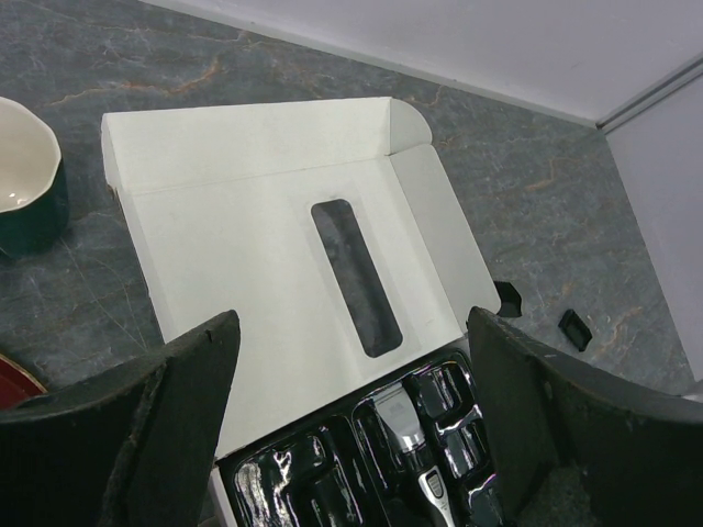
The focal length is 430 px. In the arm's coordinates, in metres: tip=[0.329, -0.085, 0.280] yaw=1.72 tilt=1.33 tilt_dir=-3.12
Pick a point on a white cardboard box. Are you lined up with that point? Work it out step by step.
White cardboard box: at (218, 186)
Where the gripper would land if lowered straight down: (220, 403)
Error right in the picture ≈ -0.035 m
Error up in the picture ≈ 0.166 m
Picture right, in the arm's axes = (cos(yaw), sin(yaw)) = (cos(1.72), sin(1.72)) = (-0.149, 0.989)
Picture up, in the arm's axes = (-sin(yaw), cos(yaw)) = (-0.989, -0.149)
Move = error right · picture right + error up · picture up = -0.035 · (-0.149, 0.989) + 0.166 · (-0.989, -0.149) = (-0.159, -0.059) m
New position = tip + move = (0.329, -0.085) + (-0.159, -0.059) = (0.170, -0.144) m
Length of the move = √((-0.159)² + (-0.059)²) = 0.170 m
Lined up (within 0.02 m)? 0.170 ≥ 0.02, so no
